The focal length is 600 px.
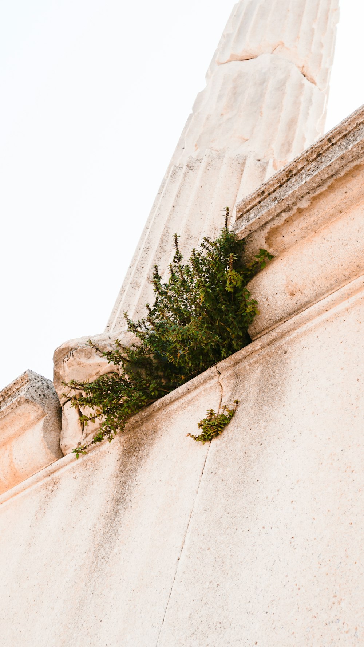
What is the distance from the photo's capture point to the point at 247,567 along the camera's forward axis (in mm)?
2217

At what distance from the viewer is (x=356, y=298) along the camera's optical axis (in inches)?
102

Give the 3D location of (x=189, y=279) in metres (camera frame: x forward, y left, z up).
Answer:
(3.32, -0.04, 0.24)

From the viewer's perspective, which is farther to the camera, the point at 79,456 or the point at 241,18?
the point at 241,18

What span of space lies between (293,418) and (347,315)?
50cm

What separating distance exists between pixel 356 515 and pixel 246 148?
4196 mm

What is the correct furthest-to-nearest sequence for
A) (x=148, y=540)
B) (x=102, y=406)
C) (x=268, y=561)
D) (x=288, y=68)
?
(x=288, y=68) > (x=102, y=406) > (x=148, y=540) > (x=268, y=561)

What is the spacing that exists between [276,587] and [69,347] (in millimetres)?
2144

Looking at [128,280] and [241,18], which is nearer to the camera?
[128,280]

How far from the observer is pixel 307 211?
2.96 m

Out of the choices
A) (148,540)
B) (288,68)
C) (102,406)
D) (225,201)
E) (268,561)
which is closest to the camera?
(268,561)

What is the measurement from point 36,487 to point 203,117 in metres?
4.07

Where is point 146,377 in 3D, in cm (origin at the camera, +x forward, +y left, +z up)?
(345, 20, -31)

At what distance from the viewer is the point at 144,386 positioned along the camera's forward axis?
11.3ft

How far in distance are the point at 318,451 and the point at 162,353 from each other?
4.55ft

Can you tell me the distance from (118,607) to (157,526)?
1.23 ft

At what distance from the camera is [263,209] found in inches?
121

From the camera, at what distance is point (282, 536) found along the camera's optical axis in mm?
2178

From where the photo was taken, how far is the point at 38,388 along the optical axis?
417 cm

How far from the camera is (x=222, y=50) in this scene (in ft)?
23.0

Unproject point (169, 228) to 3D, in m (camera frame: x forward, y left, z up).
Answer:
(5.12, 0.11, 0.80)

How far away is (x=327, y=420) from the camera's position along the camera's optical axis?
235cm

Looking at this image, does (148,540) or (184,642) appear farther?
(148,540)
